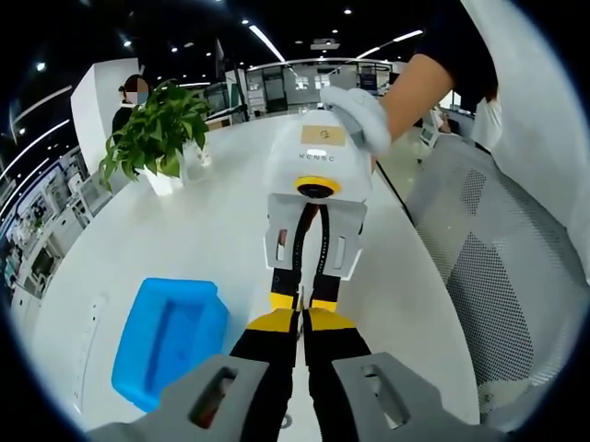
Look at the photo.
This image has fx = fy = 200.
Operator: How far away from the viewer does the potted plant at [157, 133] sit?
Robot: about 32.3 cm
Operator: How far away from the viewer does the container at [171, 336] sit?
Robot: about 17.6 cm
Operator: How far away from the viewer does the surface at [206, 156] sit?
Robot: about 63.1 cm
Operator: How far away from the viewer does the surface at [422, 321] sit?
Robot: about 16.5 cm
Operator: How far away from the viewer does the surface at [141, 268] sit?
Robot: about 27.6 cm
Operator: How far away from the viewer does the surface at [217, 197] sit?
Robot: about 44.0 cm
